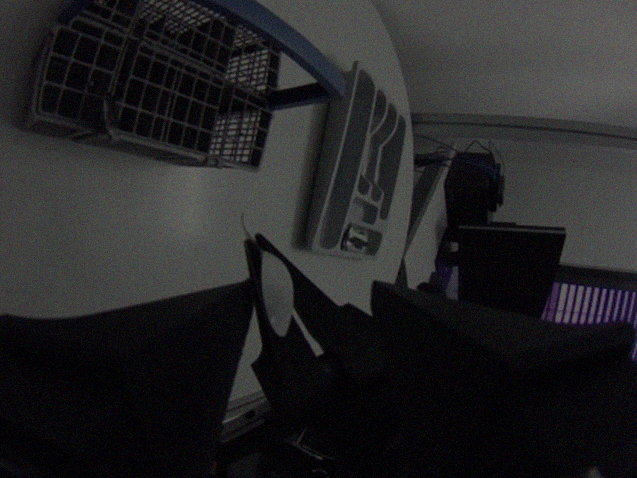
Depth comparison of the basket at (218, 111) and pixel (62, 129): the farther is the basket at (218, 111).
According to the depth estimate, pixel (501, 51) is 81.1 centimeters from the camera.
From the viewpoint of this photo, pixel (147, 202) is 34.8 centimeters away.
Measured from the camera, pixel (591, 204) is 169.3 centimeters away.
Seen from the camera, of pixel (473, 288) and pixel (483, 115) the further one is pixel (473, 288).
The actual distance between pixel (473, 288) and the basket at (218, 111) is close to 148.3 centimeters.
